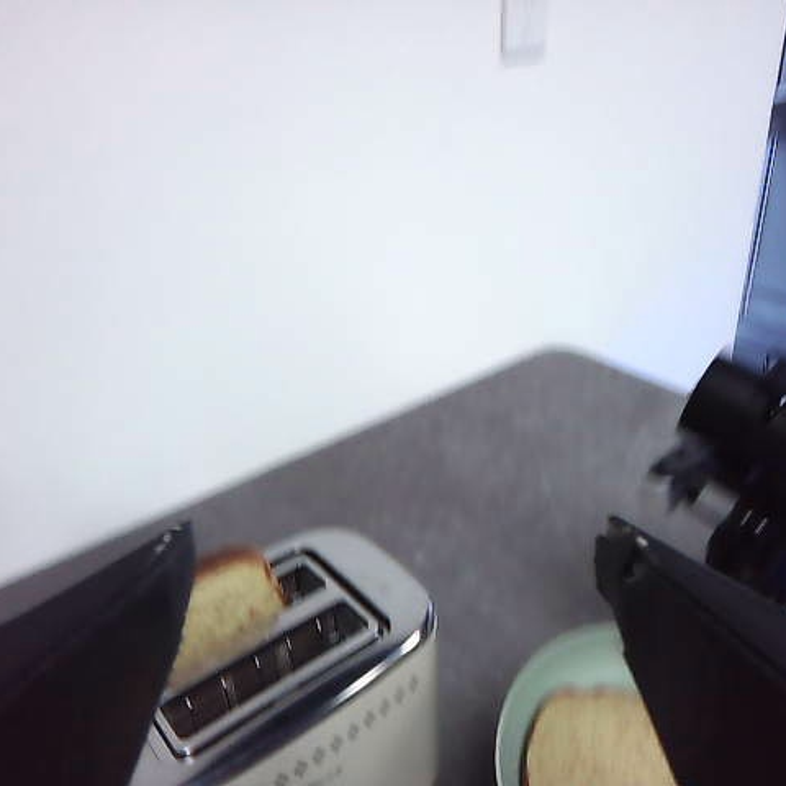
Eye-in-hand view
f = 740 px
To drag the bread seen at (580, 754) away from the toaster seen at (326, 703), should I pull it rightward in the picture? yes
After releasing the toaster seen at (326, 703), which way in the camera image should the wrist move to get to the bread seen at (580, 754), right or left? right
